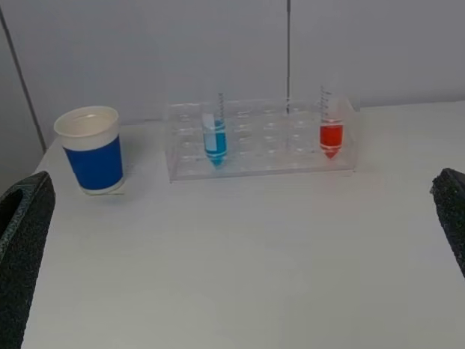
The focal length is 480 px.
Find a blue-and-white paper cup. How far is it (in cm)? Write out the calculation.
Position in the image: (90, 149)
Edge pixels: (85, 106), (92, 193)
Span in pixels = √((92 − 85)² + (193 − 106)²) = 87 px
True span ≈ 11.4 cm
Depth = focal length × true span ÷ span in pixels = 480 × 11.4 ÷ 87 = 62.9 cm
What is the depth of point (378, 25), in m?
0.679
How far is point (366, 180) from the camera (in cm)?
59.3
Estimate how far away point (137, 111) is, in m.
0.779
